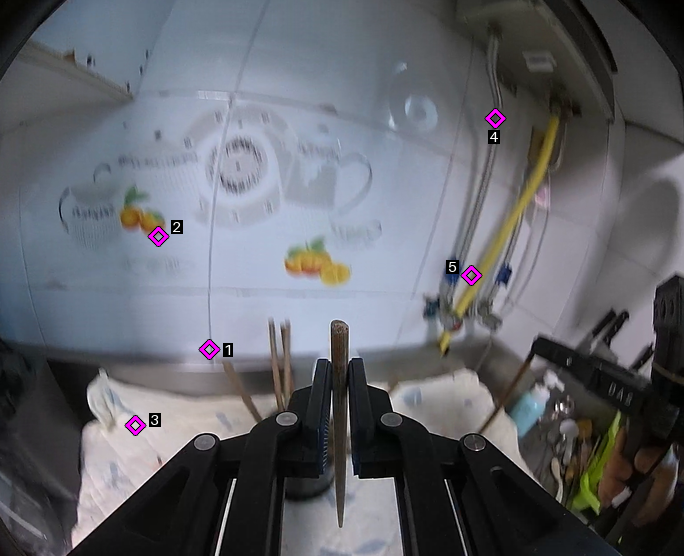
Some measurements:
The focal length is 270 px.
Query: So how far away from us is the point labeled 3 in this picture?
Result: Roughly 29.1 cm.
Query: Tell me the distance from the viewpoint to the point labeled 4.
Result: Close to 31.7 cm.
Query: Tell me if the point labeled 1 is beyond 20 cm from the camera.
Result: yes
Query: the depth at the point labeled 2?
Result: Roughly 27.4 cm from the viewpoint.
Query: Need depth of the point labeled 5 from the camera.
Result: Around 50.7 cm.
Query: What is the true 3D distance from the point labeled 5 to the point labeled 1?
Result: Around 49.8 cm.
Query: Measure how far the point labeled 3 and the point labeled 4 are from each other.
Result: Around 75.0 cm, point to point.
